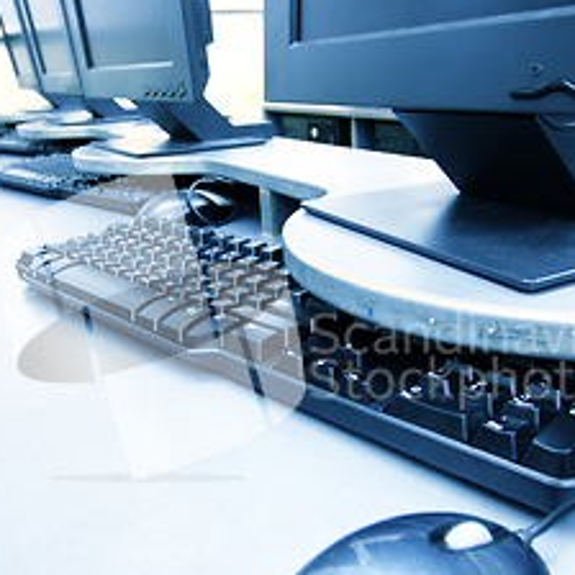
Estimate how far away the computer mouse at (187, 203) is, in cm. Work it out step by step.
Endpoints: (144, 204), (234, 217)
True span ≈ 10.2 cm
Span in the image = √((234 − 144)² + (217 − 204)²) = 91 px
Focal length ≈ 630 px
Distance from the camera = focal length × true span ÷ span in the image = 630 × 10.2 ÷ 91 = 70.6 cm
